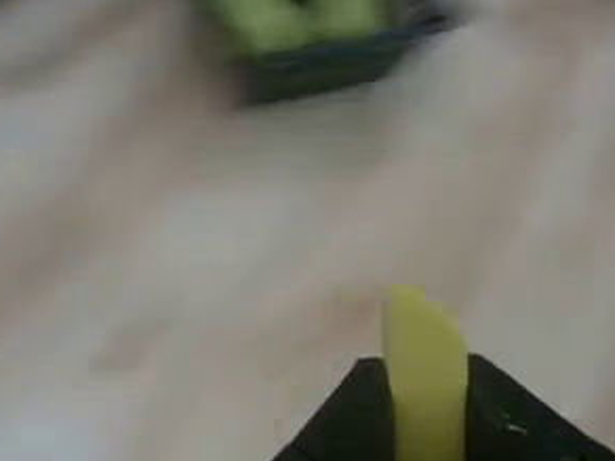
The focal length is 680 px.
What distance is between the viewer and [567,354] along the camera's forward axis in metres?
0.29

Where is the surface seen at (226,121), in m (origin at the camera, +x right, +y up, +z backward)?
(-0.036, 0.049, -0.313)

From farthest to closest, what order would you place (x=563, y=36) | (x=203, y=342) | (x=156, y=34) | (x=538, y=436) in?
1. (x=563, y=36)
2. (x=156, y=34)
3. (x=203, y=342)
4. (x=538, y=436)

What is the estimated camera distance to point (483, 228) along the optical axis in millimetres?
314

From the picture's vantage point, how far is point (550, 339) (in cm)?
29.4

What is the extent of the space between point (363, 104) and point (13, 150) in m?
0.15

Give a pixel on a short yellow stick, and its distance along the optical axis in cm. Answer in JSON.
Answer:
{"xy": [422, 354], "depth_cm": 9.7}

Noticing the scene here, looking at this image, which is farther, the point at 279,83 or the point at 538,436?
the point at 279,83

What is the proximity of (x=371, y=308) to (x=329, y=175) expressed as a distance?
0.07 m

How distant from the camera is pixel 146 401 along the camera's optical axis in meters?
0.25

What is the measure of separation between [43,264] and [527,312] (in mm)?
203

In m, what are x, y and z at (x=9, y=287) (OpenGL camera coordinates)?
(-0.110, -0.021, -0.261)

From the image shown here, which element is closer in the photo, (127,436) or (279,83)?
(127,436)

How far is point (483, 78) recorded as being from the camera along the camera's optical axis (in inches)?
14.05

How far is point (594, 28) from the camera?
39.4 cm

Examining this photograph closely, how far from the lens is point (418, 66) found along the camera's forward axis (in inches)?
13.81

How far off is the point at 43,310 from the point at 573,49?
0.31 m

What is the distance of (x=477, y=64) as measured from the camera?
0.36m
